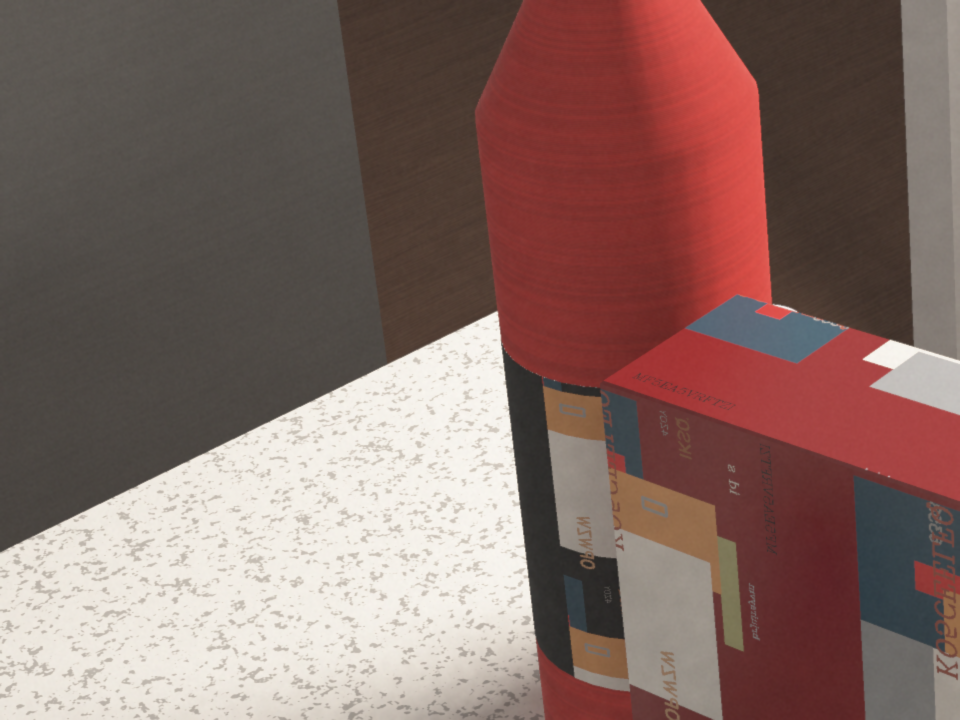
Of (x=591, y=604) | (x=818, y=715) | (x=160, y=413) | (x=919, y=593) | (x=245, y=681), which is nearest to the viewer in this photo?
(x=919, y=593)

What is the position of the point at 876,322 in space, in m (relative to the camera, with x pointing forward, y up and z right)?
(3.209, 0.043, 0.453)

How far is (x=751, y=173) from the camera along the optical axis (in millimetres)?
861

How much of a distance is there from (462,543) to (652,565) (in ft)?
0.94

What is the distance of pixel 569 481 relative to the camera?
89.5 centimetres

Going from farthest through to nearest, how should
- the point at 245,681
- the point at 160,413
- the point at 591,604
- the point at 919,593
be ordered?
the point at 160,413
the point at 245,681
the point at 591,604
the point at 919,593

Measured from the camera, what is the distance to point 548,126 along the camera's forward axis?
83.9cm

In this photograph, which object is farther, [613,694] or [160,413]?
[160,413]

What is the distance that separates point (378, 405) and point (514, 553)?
0.14 meters

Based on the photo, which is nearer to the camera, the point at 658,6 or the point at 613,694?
the point at 658,6

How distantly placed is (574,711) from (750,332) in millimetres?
190

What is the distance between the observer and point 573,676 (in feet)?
3.07

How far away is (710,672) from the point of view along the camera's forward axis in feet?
2.67

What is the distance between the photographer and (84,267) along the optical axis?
1.31 m

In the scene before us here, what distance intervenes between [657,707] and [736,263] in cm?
13.8

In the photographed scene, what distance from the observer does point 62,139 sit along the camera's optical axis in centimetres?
128.5

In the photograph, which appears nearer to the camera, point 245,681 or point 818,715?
point 818,715

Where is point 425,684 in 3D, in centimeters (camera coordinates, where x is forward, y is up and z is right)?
(101.2, -11.7, -2.0)

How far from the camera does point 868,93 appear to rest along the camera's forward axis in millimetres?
3779

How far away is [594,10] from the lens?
2.733ft

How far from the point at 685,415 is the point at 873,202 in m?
2.75

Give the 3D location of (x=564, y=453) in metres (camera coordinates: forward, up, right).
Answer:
(0.891, -0.030, 0.027)

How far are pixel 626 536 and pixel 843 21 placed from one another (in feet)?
10.75
